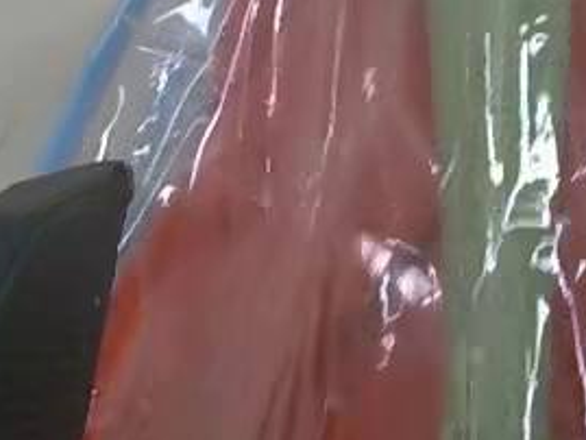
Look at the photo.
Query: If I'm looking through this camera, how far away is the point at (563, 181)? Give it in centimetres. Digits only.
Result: 10.6
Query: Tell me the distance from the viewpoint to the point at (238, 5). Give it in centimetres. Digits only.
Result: 13.8
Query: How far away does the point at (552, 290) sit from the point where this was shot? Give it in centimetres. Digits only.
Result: 10.2
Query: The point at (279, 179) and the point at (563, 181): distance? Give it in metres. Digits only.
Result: 0.040
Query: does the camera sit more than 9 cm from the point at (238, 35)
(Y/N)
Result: Y
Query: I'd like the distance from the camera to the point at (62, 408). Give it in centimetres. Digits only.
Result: 8.2
